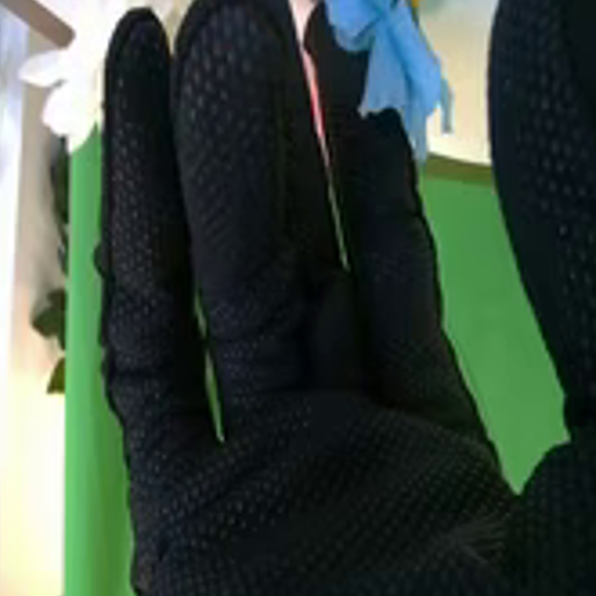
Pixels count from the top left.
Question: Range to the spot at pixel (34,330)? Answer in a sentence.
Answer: That's 2.76 meters.

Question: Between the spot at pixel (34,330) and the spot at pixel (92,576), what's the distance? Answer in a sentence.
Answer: That's roughly 2.39 meters.

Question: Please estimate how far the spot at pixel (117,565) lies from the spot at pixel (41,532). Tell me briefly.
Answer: Around 2.67 meters.

